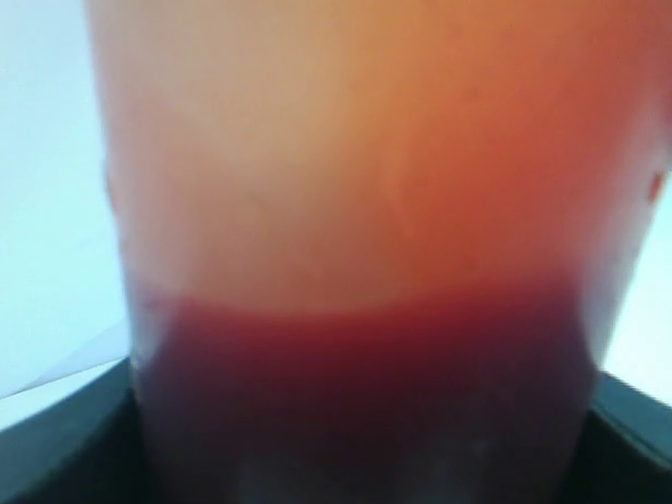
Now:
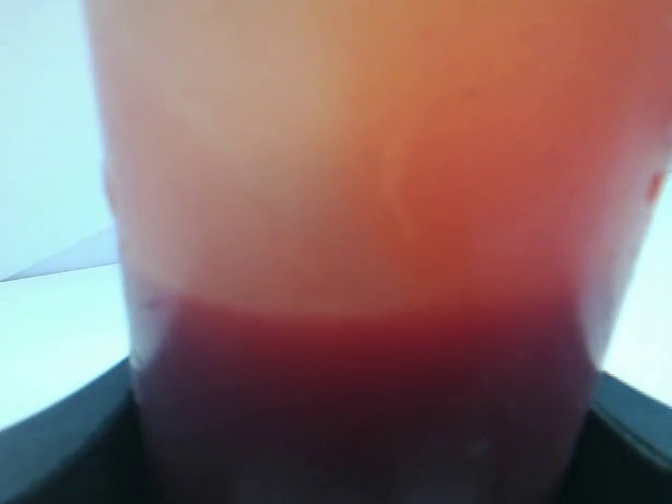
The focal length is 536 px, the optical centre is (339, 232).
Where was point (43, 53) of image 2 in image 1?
[28, 196]
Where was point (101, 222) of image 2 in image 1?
[93, 326]
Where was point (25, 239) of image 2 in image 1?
[29, 353]
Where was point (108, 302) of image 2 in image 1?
hidden
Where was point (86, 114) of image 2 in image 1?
[71, 238]
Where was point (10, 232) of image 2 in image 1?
[15, 349]
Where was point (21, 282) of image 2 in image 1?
[29, 391]
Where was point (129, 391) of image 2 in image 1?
on the gripper
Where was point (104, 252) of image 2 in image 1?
[99, 351]
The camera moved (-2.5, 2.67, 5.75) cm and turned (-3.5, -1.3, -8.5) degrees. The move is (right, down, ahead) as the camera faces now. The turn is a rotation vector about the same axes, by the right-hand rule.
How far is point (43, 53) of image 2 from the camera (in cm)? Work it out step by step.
Same point in image 1: (28, 196)
Lens distortion: small
Corrected for the turn = (28, 196) rotated by (3.5, 1.3, 8.5) degrees = (53, 119)
Shift in y = 119 - 53 = 66 px
Pixels from centre = 119 - 232 = -113 px
Depth = (focal length * move down - pixels from centre * move ahead) / shift = (536 * 2.67 - (-113) * 5.75) / 66 = (1431.12 - (-649.75)) / 66 = 2080.87 / 66 = 31.5 cm
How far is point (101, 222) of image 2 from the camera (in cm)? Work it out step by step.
Same point in image 1: (93, 326)
Lens distortion: small
Corrected for the turn = (93, 326) rotated by (3.5, 1.3, 8.5) degrees = (101, 256)
Shift in y = 256 - 222 = 34 px
Pixels from centre = 256 - 232 = 24 px
Depth = (focal length * move down - pixels from centre * move ahead) / shift = (536 * 2.67 - 24 * 5.75) / 34 = (1431.12 - 138) / 34 = 1293.12 / 34 = 38.0 cm
